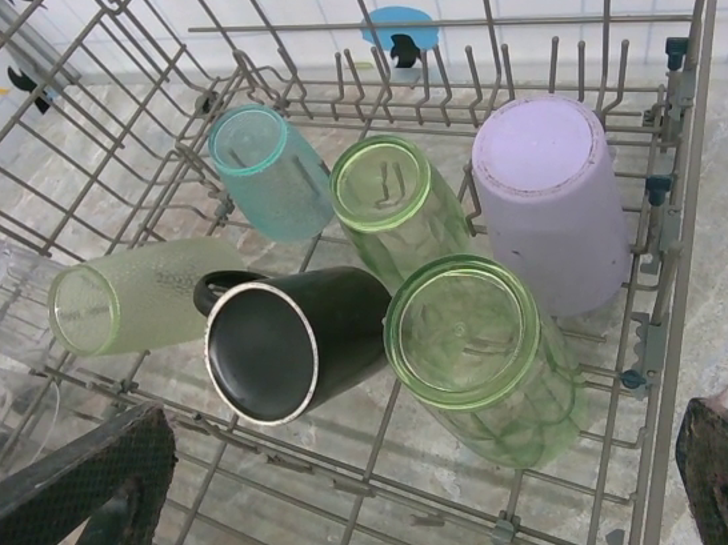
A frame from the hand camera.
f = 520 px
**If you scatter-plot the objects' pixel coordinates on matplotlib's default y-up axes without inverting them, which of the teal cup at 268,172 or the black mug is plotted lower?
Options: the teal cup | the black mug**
the teal cup

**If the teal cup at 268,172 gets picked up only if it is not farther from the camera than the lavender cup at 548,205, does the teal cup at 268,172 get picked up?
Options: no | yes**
no

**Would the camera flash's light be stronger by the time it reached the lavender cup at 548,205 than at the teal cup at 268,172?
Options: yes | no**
yes

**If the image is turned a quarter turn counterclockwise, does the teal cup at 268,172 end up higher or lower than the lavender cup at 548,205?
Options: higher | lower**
lower

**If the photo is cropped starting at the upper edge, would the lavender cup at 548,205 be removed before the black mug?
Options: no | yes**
yes

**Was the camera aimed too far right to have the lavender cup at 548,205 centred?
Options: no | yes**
no

